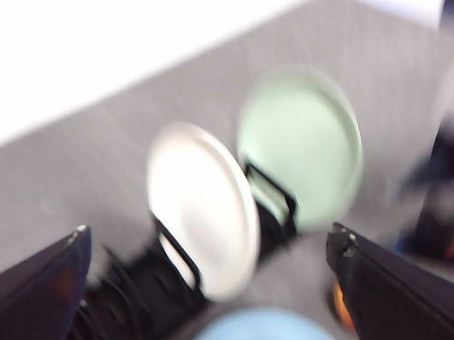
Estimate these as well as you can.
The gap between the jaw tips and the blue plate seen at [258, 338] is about 403 mm.
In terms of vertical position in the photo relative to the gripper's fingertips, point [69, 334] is further down.
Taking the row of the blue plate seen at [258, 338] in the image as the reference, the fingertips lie above it.
